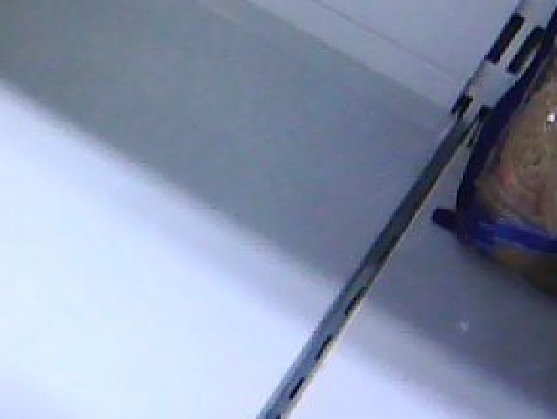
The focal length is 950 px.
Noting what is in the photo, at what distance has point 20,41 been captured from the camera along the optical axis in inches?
16.71

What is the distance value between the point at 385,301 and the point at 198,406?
0.338 ft

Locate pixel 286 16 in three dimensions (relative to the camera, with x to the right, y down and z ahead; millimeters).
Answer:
(4, -104, 522)

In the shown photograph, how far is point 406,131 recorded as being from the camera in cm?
48.4

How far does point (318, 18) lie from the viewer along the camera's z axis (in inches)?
20.34

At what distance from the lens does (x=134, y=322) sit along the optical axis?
12.86 inches

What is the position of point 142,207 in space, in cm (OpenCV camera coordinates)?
(-5.3, -0.1, 37.3)

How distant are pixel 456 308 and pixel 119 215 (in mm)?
141

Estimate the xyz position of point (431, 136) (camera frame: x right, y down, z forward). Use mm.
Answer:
(75, -35, 489)

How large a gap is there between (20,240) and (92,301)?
0.119 feet

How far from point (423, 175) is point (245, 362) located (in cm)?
16.5

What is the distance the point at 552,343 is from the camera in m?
0.396

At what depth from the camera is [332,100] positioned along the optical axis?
0.481 metres

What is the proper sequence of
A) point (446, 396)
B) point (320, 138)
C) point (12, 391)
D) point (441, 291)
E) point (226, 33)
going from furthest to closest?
point (226, 33), point (320, 138), point (441, 291), point (446, 396), point (12, 391)

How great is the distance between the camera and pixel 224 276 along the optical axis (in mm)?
361

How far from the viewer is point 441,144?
0.486 m

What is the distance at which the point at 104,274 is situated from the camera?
1.108ft

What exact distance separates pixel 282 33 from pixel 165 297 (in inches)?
8.51

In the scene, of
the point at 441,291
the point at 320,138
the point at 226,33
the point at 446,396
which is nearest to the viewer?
the point at 446,396

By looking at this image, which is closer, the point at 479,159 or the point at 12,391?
the point at 12,391

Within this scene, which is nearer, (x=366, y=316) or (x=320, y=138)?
(x=366, y=316)

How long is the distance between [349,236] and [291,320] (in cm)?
6.3
